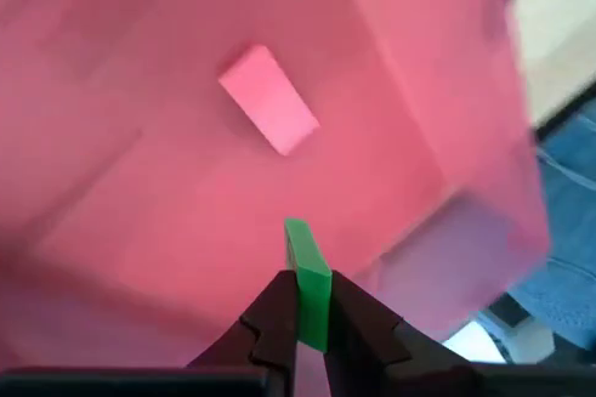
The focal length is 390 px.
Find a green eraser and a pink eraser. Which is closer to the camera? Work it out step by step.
Green eraser: pixel (307, 265), depth: about 9.4 cm
Pink eraser: pixel (256, 84), depth: about 15.0 cm
Compare the depths: 9.4 < 15.0
Answer: green eraser
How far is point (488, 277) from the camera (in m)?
0.220
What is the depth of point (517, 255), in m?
0.214
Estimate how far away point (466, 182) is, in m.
0.251
